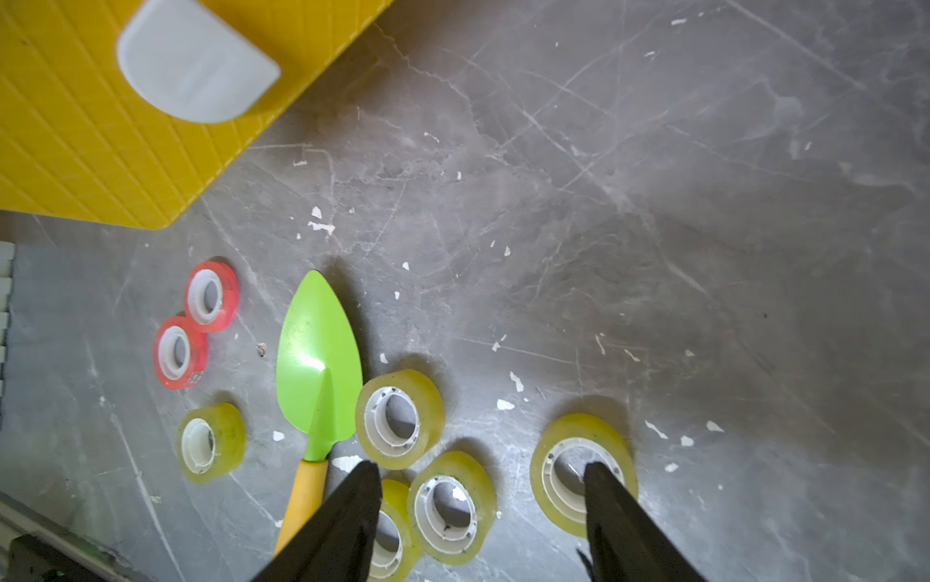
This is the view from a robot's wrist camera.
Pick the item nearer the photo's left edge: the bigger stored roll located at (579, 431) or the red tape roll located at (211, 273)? The red tape roll
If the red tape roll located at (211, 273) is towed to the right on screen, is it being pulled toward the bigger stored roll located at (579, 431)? Yes
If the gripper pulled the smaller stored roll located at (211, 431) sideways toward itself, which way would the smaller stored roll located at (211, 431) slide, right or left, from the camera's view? Right
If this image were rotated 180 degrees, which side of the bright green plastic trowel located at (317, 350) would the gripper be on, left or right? Left
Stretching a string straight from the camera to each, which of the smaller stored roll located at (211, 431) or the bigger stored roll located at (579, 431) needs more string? The smaller stored roll
